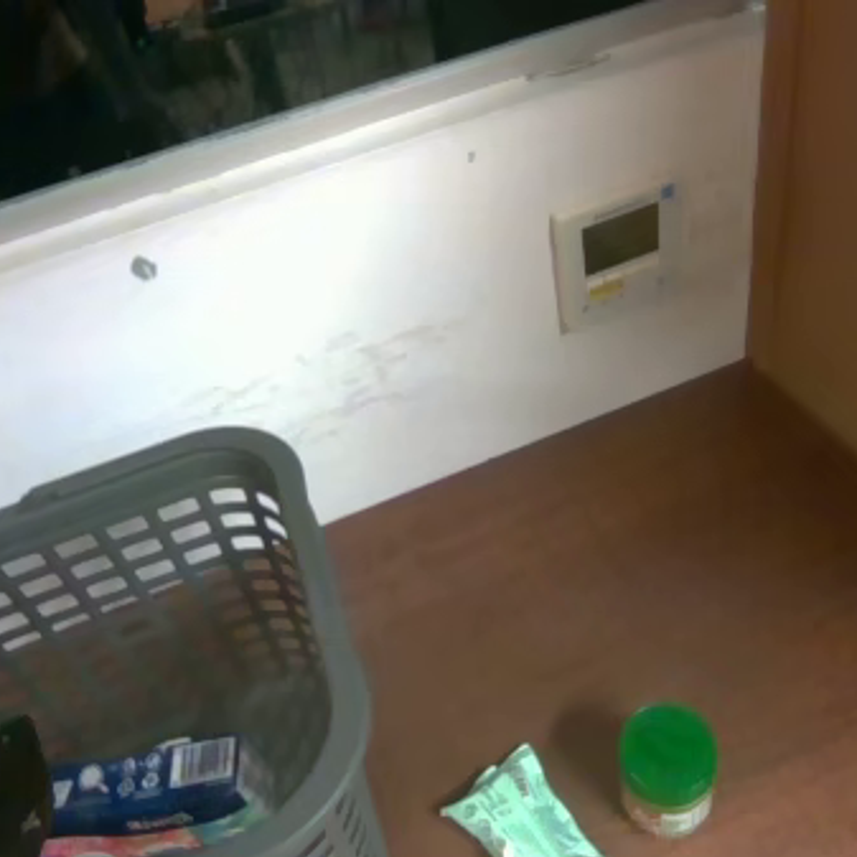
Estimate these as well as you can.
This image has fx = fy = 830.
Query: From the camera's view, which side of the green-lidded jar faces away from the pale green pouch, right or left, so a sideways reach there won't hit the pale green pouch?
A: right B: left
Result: A
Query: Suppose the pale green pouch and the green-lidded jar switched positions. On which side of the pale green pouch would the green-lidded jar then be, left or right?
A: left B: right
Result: A
